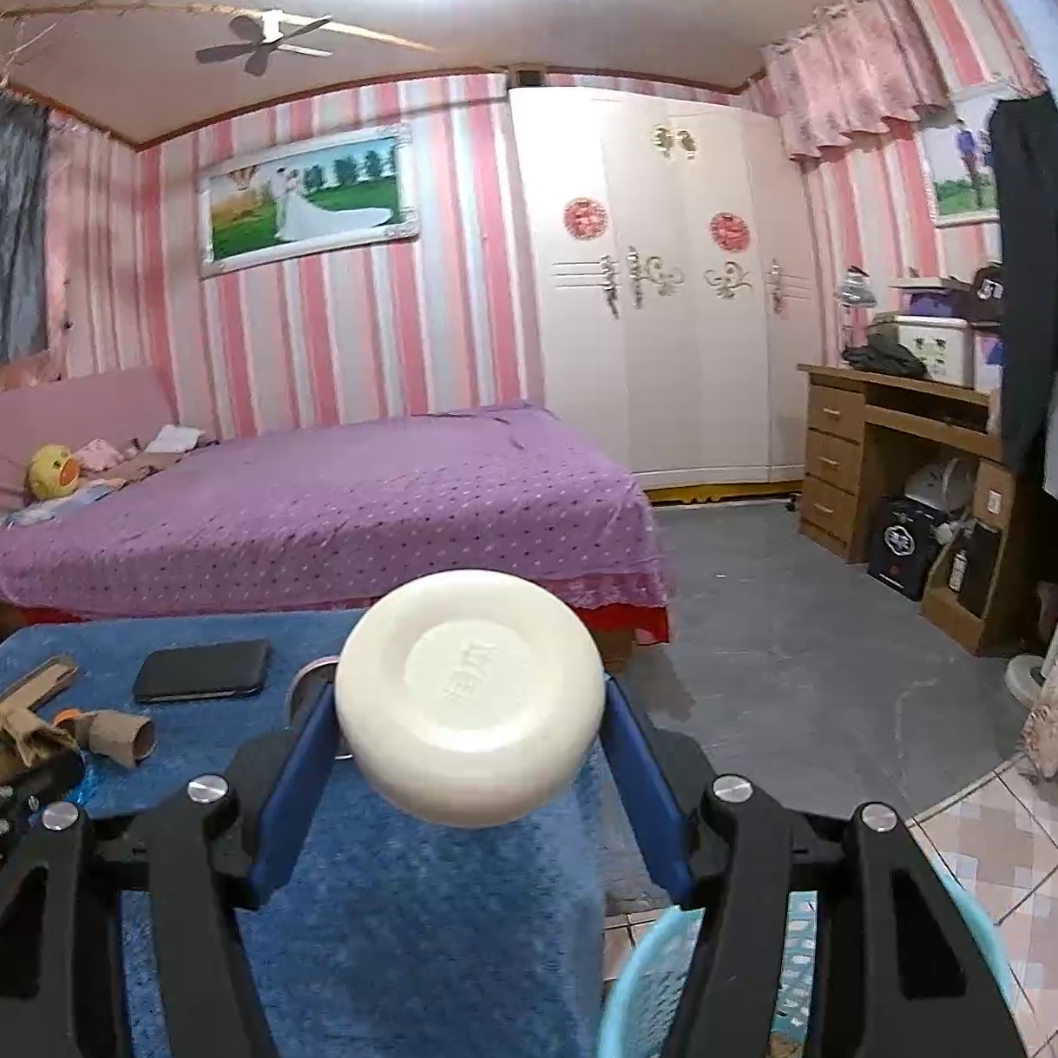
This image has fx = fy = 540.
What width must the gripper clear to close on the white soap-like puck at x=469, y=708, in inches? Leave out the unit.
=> 2.2
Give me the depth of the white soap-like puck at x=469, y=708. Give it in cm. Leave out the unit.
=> 10.1
